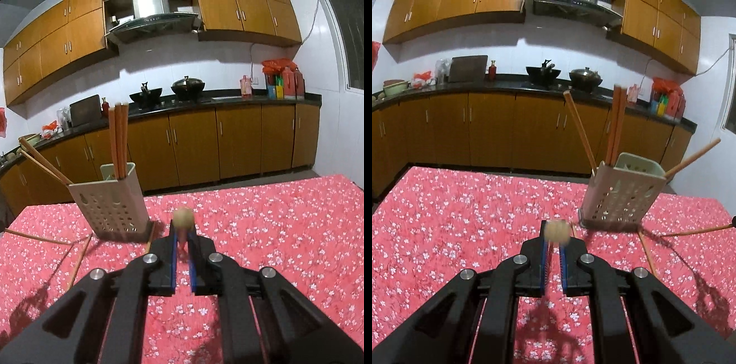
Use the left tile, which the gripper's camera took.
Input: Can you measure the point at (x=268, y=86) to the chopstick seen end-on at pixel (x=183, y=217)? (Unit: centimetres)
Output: Straight line: 202.6 cm.
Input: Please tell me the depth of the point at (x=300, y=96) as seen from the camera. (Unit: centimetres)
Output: Maybe 138.0 cm.
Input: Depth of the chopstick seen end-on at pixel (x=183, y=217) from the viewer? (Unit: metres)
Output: Depth: 0.106 m.
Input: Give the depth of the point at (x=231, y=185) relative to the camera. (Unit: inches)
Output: 62.4 in.
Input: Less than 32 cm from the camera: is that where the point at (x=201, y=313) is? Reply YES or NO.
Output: YES
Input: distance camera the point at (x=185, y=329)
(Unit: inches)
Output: That's 6.5 in.
